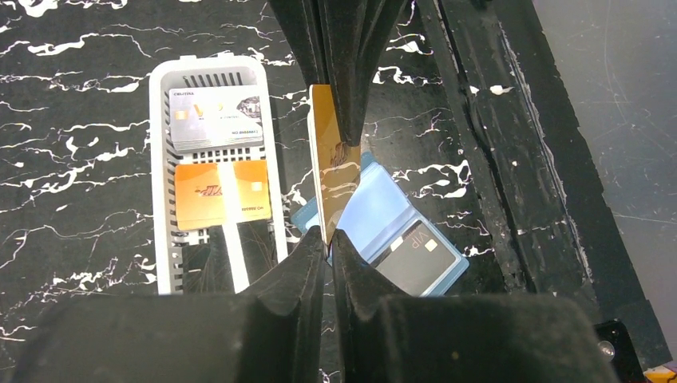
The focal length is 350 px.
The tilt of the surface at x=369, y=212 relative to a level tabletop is 14 degrees.
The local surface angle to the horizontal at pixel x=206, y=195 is 1 degree.
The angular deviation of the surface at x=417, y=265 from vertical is 86 degrees.
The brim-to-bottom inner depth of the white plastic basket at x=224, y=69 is 3.6 cm.
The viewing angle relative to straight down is 14 degrees.
